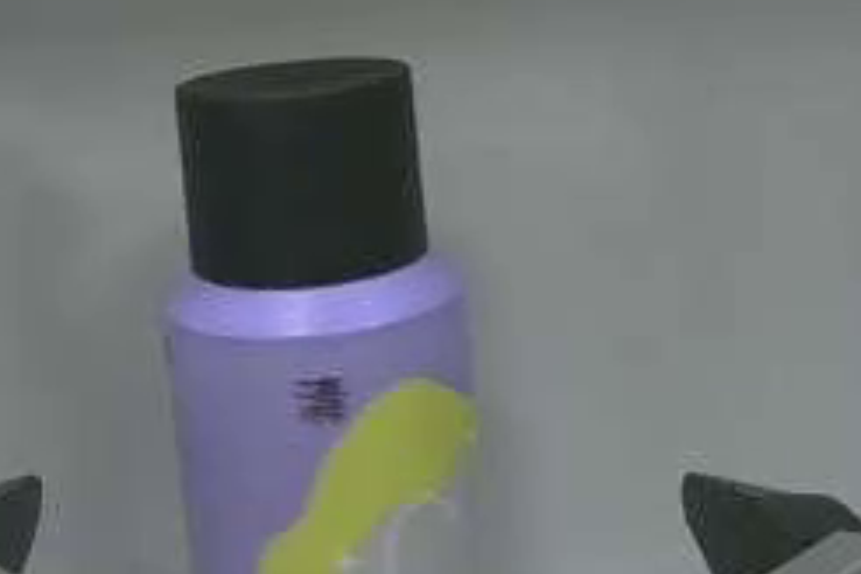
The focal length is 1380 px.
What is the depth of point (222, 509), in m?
0.191
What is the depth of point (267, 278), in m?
0.185
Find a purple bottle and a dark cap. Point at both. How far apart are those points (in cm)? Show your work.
Purple bottle: pixel (323, 351), depth ~ 18.2 cm
Dark cap: pixel (299, 152), depth ~ 18.3 cm
Gap in the image plane ~ 2.7 cm
Depth gap = 18.3 - 18.2 = 0.1 cm
Total distance = sqrt(gap in the image plane**2 + depth gap**2) = sqrt(2.7**2 + 0.1**2) = 2.7 cm
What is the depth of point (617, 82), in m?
0.242
